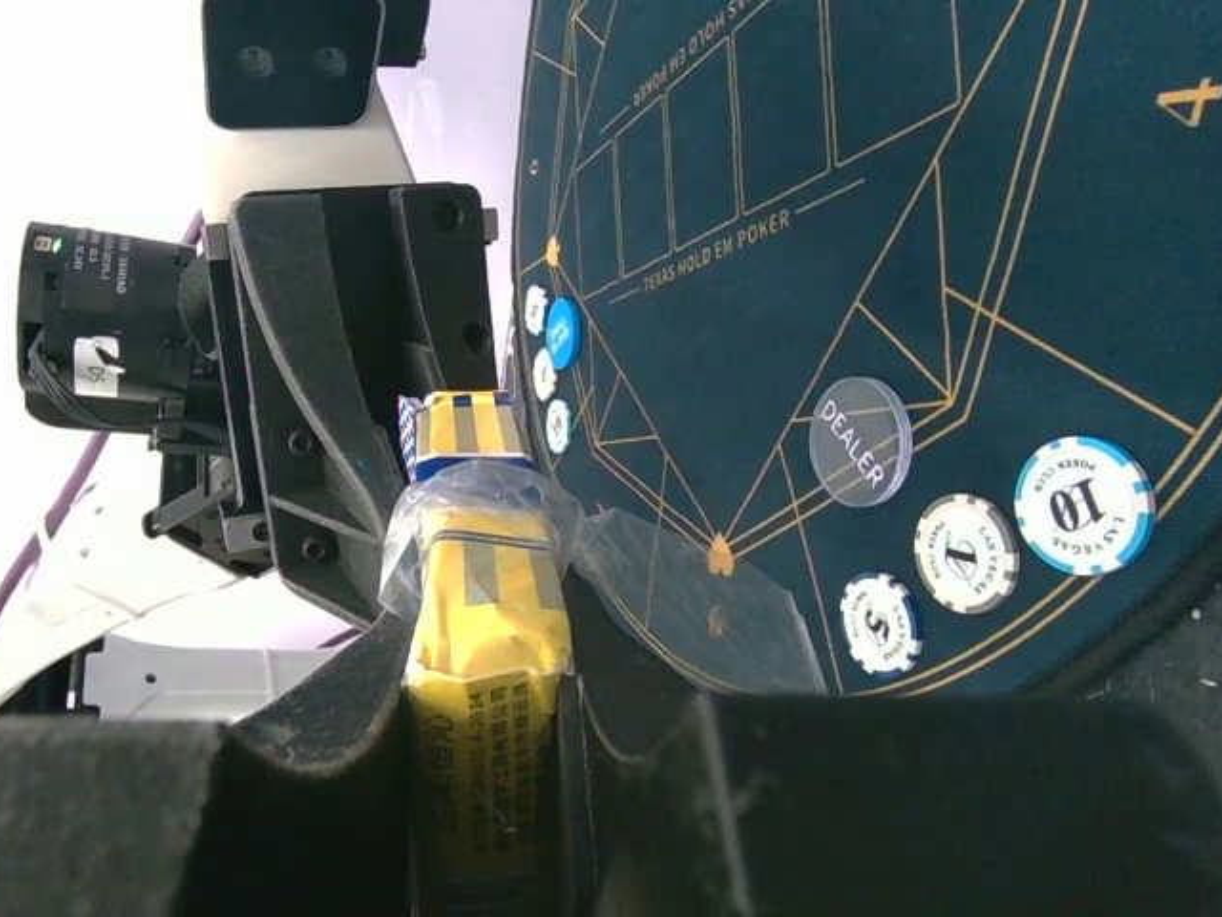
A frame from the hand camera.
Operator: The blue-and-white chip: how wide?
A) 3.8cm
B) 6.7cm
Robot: A)
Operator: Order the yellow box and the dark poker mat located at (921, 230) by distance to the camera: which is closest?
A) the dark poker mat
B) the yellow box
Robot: B)
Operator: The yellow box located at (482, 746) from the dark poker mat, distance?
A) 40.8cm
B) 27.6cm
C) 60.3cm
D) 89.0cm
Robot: B)
